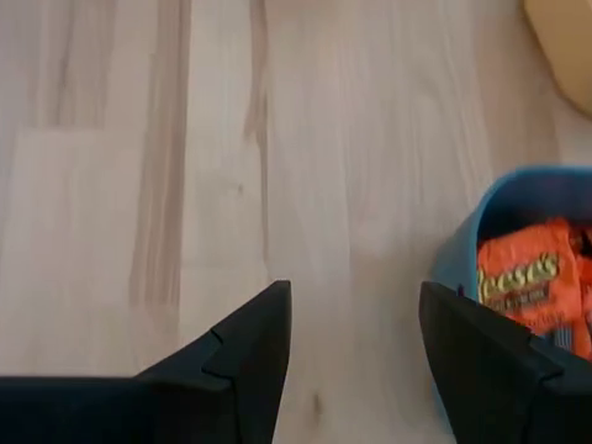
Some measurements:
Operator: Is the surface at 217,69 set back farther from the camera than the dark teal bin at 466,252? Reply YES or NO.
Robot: YES
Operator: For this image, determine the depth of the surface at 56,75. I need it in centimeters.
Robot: 24.6 cm
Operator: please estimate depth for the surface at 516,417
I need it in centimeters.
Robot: 6.2 cm
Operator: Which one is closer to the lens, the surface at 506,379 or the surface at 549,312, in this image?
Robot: The surface at 506,379
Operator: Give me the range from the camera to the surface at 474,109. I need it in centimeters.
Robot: 25.2 cm
